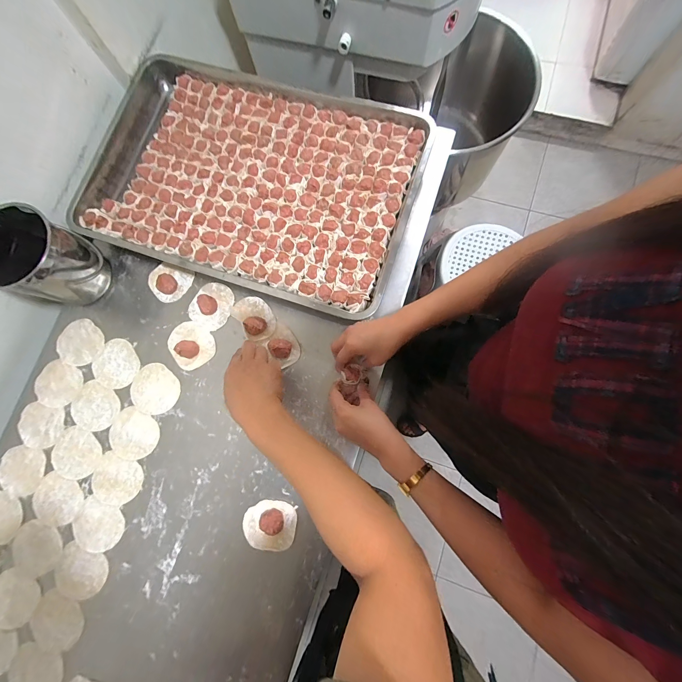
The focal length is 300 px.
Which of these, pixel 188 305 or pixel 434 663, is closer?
pixel 434 663

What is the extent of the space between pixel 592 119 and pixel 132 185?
5.778 feet

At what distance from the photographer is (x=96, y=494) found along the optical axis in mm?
494

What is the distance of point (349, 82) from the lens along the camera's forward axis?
2.474 ft

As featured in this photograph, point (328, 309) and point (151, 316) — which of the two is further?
point (151, 316)

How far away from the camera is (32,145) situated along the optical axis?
0.502 metres

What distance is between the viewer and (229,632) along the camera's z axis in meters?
0.455

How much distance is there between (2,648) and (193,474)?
366mm

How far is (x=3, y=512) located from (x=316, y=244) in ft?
2.253

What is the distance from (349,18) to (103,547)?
1.058 m

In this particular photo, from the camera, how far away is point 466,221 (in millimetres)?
1381

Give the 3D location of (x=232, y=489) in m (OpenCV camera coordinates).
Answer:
(-0.176, 0.239, 0.486)

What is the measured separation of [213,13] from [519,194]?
128.4 centimetres

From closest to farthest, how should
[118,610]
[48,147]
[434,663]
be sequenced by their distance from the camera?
[434,663] → [118,610] → [48,147]

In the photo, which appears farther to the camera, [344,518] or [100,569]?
[100,569]

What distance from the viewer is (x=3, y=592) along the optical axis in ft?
1.556

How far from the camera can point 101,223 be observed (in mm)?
545

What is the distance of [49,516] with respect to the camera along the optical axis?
19.50 inches

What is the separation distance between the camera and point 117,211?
1.797 ft

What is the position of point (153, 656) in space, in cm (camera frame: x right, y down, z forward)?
(-27.9, 46.8, 44.7)

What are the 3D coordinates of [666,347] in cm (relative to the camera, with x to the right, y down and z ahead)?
(15.7, 0.3, 14.5)

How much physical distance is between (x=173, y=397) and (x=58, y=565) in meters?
0.307

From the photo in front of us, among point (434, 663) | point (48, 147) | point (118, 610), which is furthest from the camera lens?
point (48, 147)
